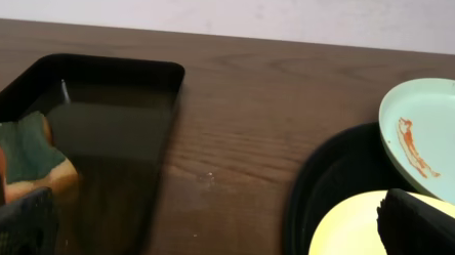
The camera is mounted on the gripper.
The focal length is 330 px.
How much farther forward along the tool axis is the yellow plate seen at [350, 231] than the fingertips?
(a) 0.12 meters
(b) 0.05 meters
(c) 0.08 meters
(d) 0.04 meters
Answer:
(a) 0.12 meters
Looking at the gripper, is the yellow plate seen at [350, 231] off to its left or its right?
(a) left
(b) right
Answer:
(b) right
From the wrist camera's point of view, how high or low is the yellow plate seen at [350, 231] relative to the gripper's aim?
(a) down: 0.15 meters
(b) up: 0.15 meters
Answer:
(a) down: 0.15 meters
